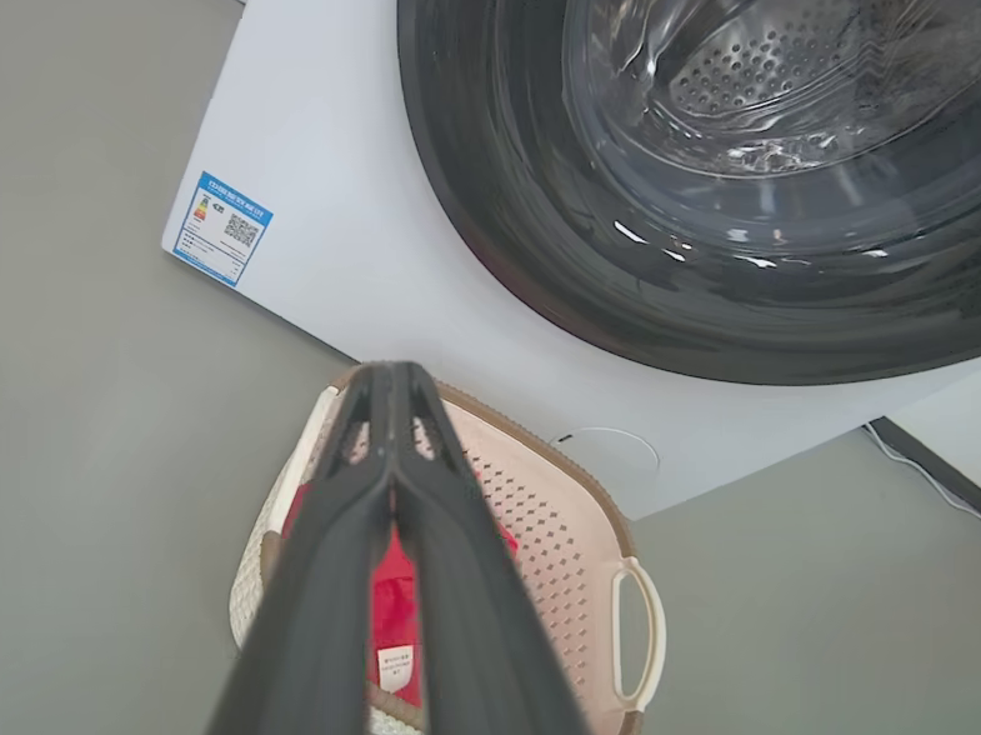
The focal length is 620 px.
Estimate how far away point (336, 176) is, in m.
0.544
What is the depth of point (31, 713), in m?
0.413
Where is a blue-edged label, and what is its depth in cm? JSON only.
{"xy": [228, 219], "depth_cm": 61.8}
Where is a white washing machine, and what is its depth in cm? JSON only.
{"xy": [694, 138], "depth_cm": 45.7}
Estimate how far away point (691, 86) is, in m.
0.440
